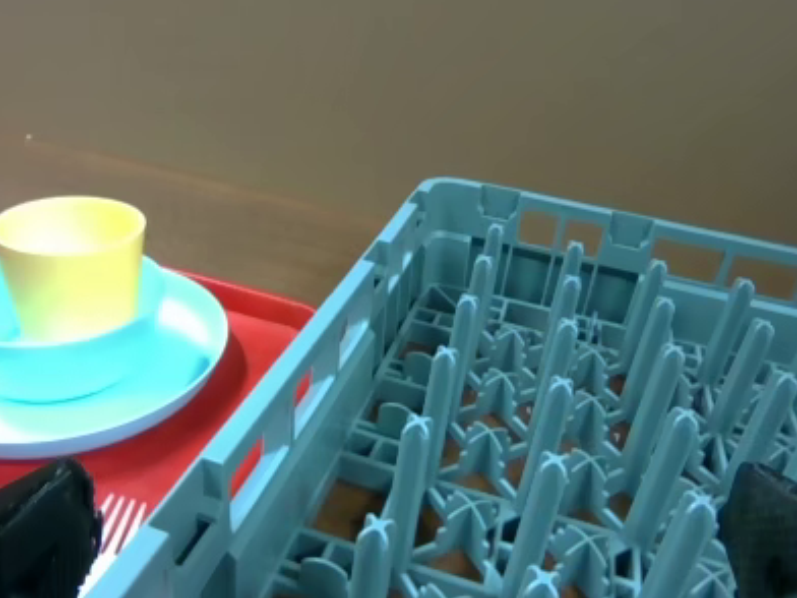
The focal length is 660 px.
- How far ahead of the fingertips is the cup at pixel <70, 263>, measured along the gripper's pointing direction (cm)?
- Roughly 22.8 cm
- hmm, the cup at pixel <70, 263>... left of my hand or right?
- Left
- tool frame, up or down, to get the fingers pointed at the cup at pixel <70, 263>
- Down
